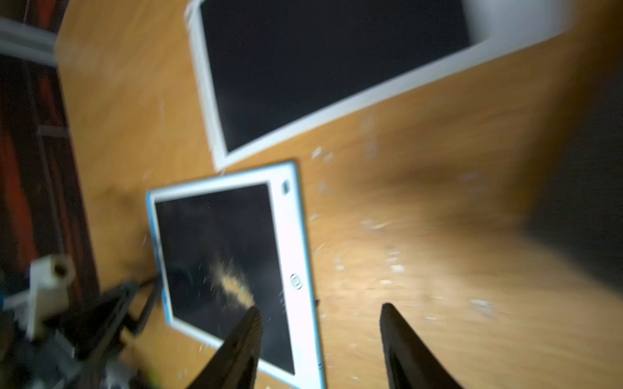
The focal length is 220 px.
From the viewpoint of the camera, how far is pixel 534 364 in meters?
0.109

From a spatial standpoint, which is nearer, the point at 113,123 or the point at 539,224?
the point at 539,224

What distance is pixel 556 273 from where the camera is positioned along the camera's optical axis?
0.101m

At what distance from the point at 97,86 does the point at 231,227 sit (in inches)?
16.23

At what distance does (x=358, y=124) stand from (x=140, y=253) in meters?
0.416

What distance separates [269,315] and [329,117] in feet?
0.575

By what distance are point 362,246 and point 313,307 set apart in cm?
6.9

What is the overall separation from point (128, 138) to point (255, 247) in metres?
0.301

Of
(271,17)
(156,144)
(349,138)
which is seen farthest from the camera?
(156,144)

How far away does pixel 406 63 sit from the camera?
123mm

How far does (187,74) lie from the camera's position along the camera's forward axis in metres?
0.239

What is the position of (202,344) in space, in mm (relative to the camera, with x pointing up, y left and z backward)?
(-189, 149, -292)

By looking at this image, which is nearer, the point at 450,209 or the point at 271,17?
the point at 450,209

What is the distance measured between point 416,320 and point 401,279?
0.98 inches

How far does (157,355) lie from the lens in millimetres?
385

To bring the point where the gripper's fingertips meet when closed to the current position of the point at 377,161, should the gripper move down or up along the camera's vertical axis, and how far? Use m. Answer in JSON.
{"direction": "up", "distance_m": 0.069}

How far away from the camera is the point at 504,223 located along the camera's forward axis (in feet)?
0.356

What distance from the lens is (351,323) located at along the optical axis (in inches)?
6.38

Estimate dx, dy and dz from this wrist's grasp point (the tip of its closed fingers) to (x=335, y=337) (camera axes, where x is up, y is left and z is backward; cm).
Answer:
(-5.6, -1.7, -7.6)

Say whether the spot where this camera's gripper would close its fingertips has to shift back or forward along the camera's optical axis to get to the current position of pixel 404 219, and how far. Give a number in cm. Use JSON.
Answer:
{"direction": "forward", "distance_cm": 3.9}

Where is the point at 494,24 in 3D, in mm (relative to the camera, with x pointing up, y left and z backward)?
(74, -85, -102)

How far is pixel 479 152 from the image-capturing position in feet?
0.363

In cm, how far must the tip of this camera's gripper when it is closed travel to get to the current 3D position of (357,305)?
7.4

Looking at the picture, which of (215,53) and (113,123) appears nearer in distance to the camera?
(215,53)

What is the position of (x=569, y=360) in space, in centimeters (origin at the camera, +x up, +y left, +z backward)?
(-7.3, -12.0, -10.2)

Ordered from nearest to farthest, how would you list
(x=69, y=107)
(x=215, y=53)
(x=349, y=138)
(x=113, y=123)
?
1. (x=349, y=138)
2. (x=215, y=53)
3. (x=113, y=123)
4. (x=69, y=107)

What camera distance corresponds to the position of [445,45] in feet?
0.369
